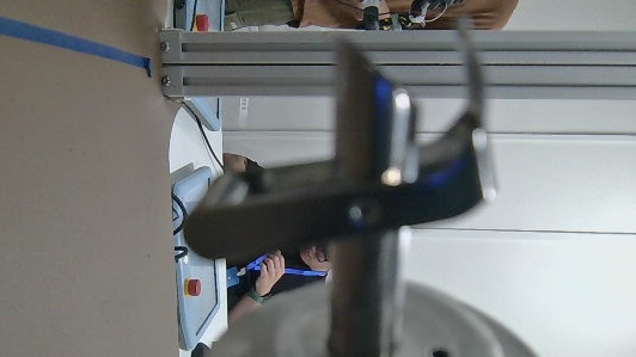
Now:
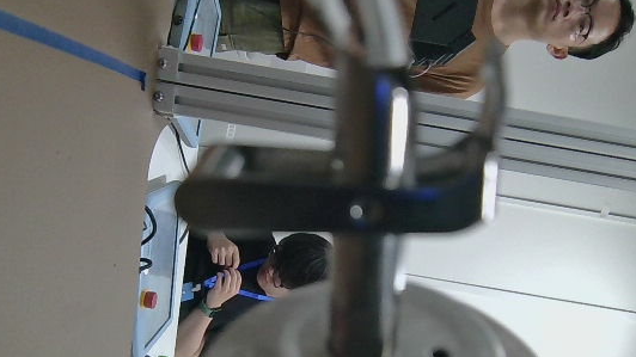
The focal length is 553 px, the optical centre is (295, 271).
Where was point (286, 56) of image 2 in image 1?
[297, 24]
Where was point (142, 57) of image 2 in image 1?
[143, 43]
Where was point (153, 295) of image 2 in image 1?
[196, 283]
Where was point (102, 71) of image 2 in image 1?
[103, 62]
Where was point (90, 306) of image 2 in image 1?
[129, 299]
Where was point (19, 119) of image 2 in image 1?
[25, 122]
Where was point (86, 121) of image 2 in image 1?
[95, 115]
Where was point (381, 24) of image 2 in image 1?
out of view
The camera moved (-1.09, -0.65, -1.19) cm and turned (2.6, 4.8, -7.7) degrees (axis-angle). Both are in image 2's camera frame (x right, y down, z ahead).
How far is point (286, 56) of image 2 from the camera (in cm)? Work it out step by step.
In image 1: (297, 24)
Lens distortion: small
With the camera's turn undone = (297, 24) rotated by (-2.6, -4.8, 7.7) degrees = (282, 53)
Parallax in x = 282 - 286 = -4 px, too small to triangulate
Estimated depth ~ 158.5 cm
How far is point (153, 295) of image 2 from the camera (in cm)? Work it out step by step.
In image 1: (196, 283)
Lens distortion: small
With the camera's turn undone = (196, 283) rotated by (-2.6, -4.8, 7.7) degrees = (145, 292)
Parallax in x = 145 - 153 = -8 px, too small to triangulate
Estimated depth ~ 92.5 cm
